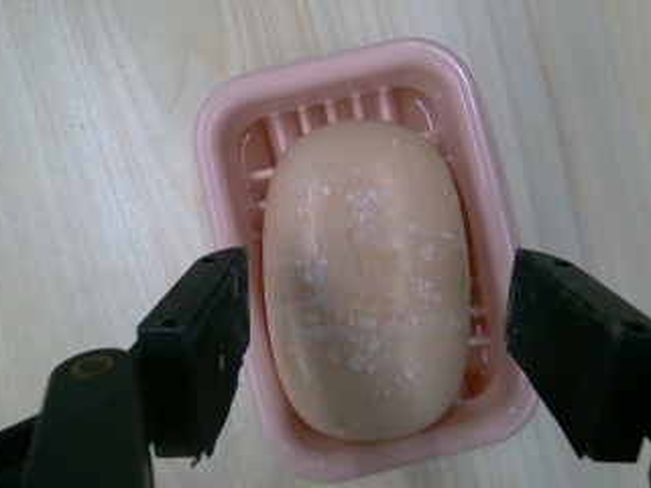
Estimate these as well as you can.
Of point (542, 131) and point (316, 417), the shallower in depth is point (316, 417).
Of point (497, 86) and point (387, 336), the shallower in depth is point (387, 336).
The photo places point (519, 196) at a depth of 6.3 inches.
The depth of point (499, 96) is 6.3 inches.
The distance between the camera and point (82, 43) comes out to 6.4 inches.
